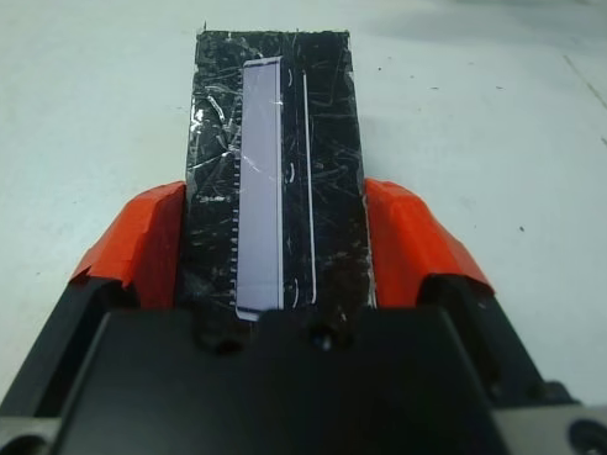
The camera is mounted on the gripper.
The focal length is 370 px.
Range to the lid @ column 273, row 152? about 12.4 centimetres
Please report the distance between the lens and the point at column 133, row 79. about 18.8 centimetres
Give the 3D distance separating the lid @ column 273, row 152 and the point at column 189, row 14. about 16.3 centimetres
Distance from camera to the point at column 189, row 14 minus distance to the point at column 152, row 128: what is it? about 5.9 centimetres
